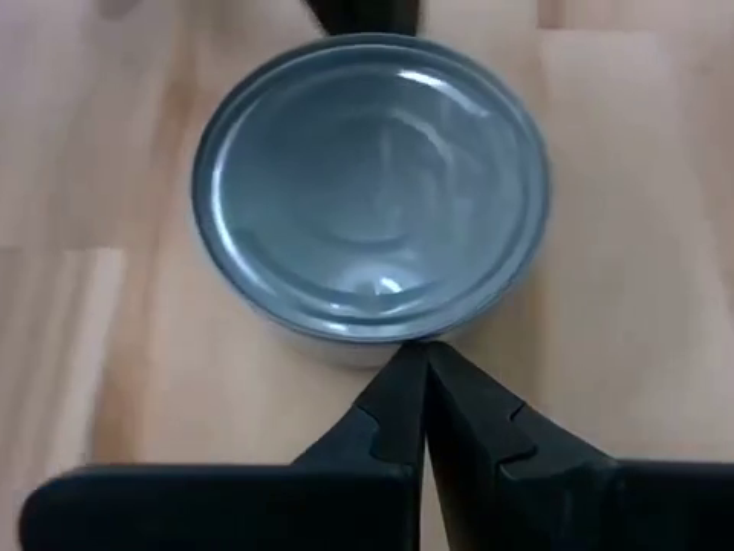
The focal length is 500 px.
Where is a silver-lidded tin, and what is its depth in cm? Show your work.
Position in the image: (370, 175)
Edge pixels: (191, 188), (548, 188)
Apparent size = 548 - 191 = 357 px
True size ~ 8.7 cm
Distance from the camera = focal length * true size / apparent size = 500 * 8.7 / 357 = 12.2 cm
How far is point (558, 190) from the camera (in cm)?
15.5
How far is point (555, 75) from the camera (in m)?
0.173
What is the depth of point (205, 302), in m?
0.141
